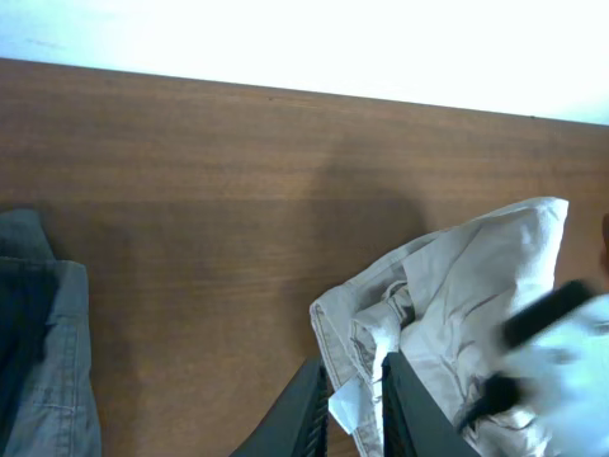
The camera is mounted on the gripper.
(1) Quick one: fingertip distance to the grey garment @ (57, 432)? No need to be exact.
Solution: 28 centimetres
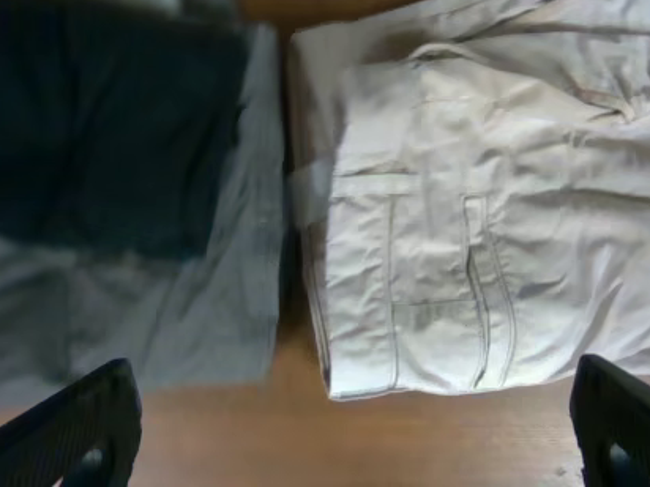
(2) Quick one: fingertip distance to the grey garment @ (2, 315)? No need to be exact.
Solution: 28 centimetres
